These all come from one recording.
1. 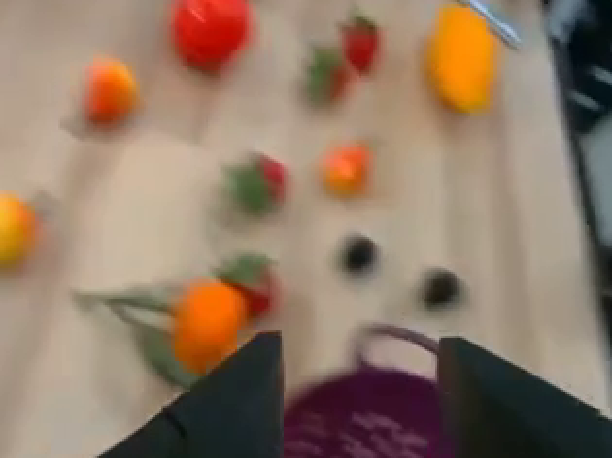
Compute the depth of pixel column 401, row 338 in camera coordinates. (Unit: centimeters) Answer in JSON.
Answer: {"value_cm": 33.2}
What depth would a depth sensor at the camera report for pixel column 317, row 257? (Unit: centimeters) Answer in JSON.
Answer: {"value_cm": 33.3}
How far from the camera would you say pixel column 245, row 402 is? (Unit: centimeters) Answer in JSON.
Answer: {"value_cm": 7.7}
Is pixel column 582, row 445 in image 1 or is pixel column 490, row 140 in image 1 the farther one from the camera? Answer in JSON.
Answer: {"value": "pixel column 490, row 140 in image 1"}
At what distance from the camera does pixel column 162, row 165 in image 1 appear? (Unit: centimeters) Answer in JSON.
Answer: {"value_cm": 32.0}
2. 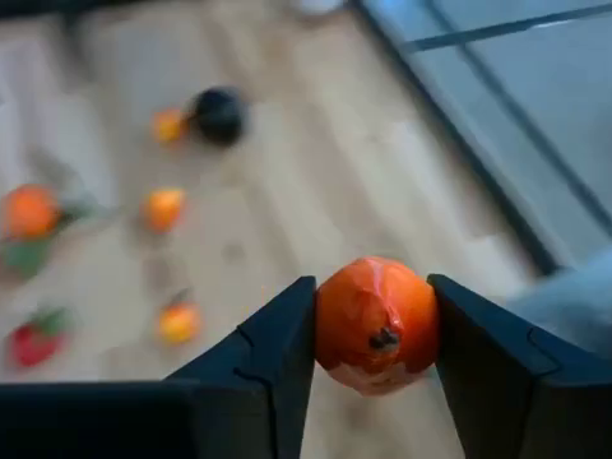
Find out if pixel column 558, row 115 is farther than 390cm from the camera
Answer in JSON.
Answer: {"value": false}
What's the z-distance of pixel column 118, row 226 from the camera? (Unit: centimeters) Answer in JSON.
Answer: {"value_cm": 39.4}
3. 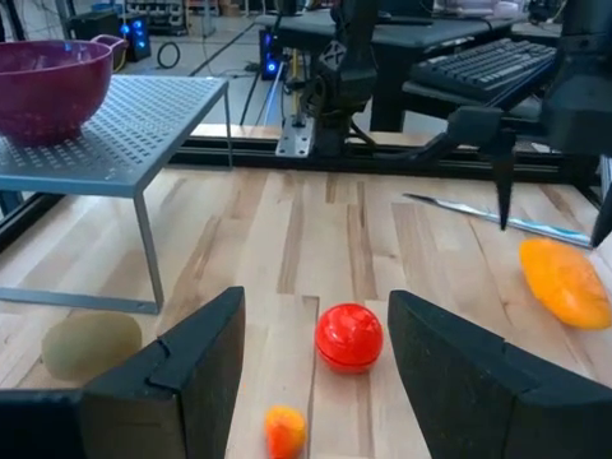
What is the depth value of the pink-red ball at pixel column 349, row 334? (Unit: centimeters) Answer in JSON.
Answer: {"value_cm": 31.7}
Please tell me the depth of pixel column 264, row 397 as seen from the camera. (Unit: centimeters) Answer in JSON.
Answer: {"value_cm": 31.1}
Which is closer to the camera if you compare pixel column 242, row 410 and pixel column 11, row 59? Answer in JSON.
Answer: {"value": "pixel column 242, row 410"}
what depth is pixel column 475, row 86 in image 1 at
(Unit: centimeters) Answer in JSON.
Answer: {"value_cm": 42.3}
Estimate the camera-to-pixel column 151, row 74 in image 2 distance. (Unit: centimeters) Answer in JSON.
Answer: {"value_cm": 48.3}
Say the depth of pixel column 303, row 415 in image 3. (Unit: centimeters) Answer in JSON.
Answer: {"value_cm": 30.1}
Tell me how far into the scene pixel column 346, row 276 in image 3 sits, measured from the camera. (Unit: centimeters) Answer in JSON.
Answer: {"value_cm": 43.5}
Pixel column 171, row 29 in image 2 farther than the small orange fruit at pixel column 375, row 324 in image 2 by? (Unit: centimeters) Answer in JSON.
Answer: {"value_cm": 43.4}
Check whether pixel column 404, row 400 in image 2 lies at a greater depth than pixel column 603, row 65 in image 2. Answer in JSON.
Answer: {"value": false}
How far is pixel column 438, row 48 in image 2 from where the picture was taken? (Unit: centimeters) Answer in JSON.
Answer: {"value_cm": 185.4}
